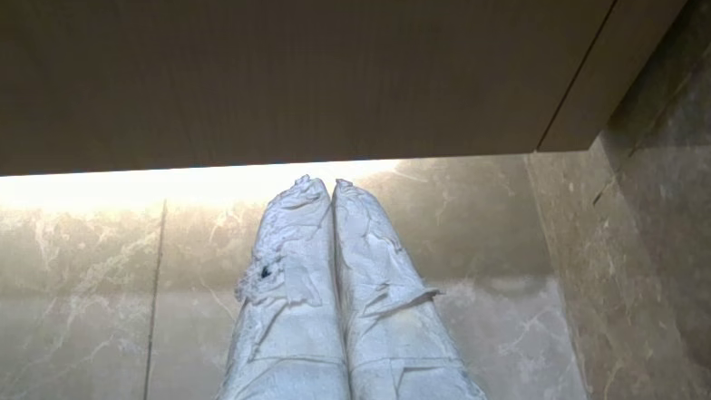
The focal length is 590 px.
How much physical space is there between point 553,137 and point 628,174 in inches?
3.41

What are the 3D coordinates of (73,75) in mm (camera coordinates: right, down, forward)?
(-273, -121, 542)

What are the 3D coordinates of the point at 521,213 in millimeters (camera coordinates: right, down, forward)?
(244, 22, 910)

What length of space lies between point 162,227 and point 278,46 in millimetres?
432

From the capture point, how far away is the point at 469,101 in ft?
2.07

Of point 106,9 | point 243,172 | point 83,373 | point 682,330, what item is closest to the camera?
point 106,9

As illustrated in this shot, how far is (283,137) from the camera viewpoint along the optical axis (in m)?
0.65

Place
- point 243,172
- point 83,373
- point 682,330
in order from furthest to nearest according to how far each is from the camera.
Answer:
point 243,172
point 83,373
point 682,330

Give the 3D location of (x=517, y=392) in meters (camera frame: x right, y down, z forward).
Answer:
(0.204, 0.247, 0.762)

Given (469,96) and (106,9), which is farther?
(469,96)

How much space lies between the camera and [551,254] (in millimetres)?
867

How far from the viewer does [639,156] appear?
65.4cm

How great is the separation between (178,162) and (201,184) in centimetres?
24.1

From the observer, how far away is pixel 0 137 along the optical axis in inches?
23.58

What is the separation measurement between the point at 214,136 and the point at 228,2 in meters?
0.17

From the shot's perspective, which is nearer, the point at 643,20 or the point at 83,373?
the point at 643,20

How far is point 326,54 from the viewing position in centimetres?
55.7

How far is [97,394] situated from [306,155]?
422 mm

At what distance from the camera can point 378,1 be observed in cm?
51.4

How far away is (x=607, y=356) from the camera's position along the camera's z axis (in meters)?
0.73

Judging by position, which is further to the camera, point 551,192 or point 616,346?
point 551,192

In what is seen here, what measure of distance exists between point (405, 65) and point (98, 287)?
542 millimetres

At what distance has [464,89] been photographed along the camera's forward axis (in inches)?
24.19
